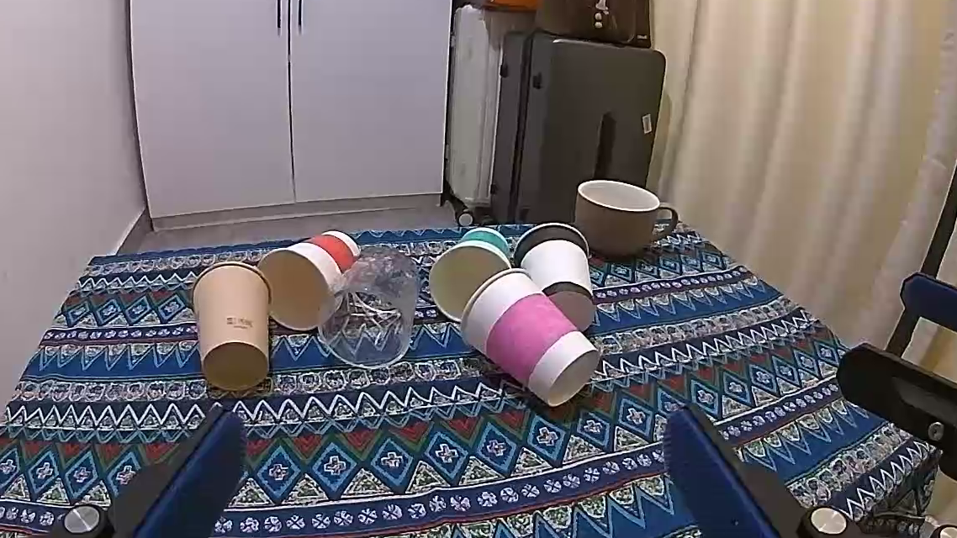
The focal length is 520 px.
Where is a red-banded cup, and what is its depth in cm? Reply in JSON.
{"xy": [309, 273], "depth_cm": 41.4}
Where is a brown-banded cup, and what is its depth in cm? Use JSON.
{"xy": [562, 273], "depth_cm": 44.0}
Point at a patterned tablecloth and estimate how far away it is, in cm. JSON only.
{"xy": [423, 513], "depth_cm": 28.4}
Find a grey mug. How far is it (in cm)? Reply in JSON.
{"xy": [621, 216], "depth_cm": 55.8}
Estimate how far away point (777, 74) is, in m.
0.931
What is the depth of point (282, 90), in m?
1.453
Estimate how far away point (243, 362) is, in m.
0.348
